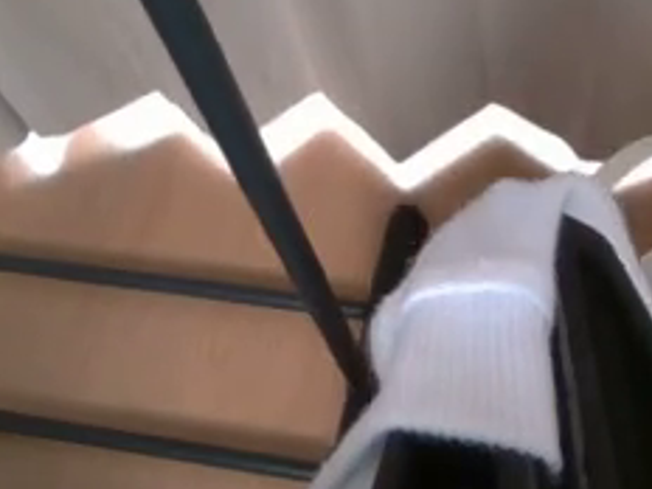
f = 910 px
Where along the depth axis is the surface at column 597, row 71, counting from the camera?
1) 779 mm
2) 1209 mm
3) 502 mm
4) 323 mm

1) 779 mm

Which has more distance from the camera: the surface at column 524, row 12 or the surface at column 487, row 150?
1) the surface at column 524, row 12
2) the surface at column 487, row 150

2) the surface at column 487, row 150

Quick one: depth of the surface at column 150, row 434?
1) 1690 mm
2) 896 mm

2) 896 mm

I'd like the distance from the camera to the surface at column 271, row 209.
1) 552 mm
2) 259 mm
3) 1175 mm
4) 2500 mm

1) 552 mm

What is the distance between the camera and the surface at column 462, row 116?
1) 9500 mm
2) 2023 mm
3) 4383 mm
4) 933 mm

4) 933 mm

Say the depth of the surface at column 316, row 49.
1) 271 mm
2) 147 mm
3) 502 mm
4) 928 mm

4) 928 mm

